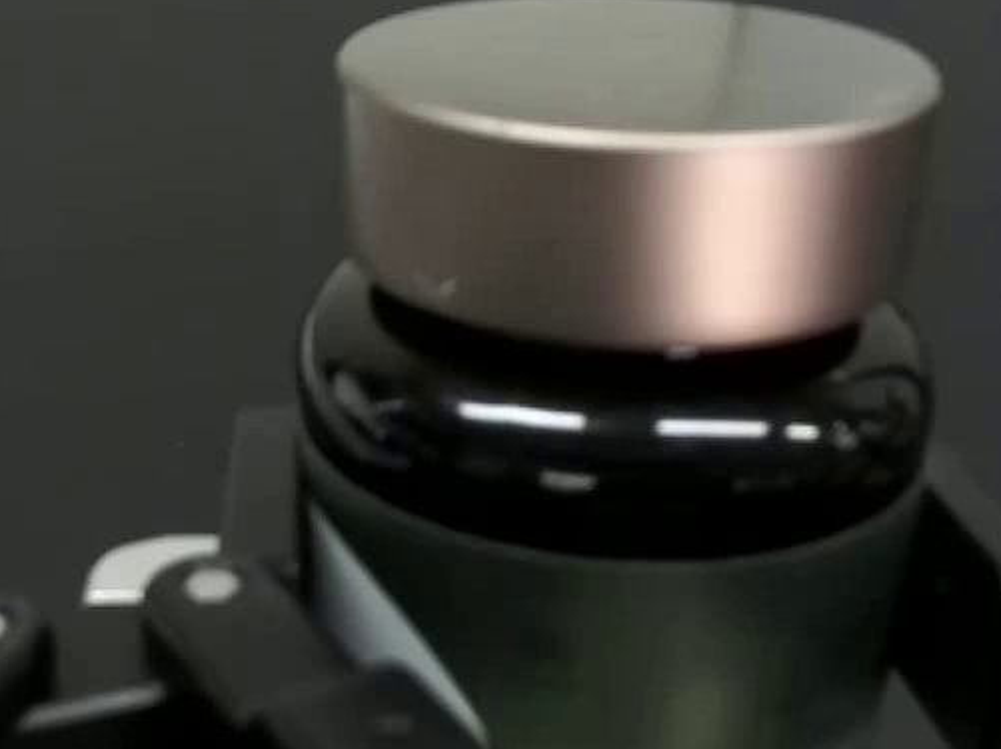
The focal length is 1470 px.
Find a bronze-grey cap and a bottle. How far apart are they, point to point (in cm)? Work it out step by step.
Bronze-grey cap: pixel (636, 156), depth: about 11.8 cm
Bottle: pixel (618, 390), depth: about 12.6 cm
Gap in the image plane: about 1.9 cm
Depth gap = 12.6 - 11.8 = 0.8 cm
Distance = sqrt(gap in the image plane^2 + depth gap^2) = sqrt(1.9^2 + 0.8^2) = 2.1 cm
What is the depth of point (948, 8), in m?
0.542
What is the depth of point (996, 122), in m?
0.483
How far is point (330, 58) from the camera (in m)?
0.550
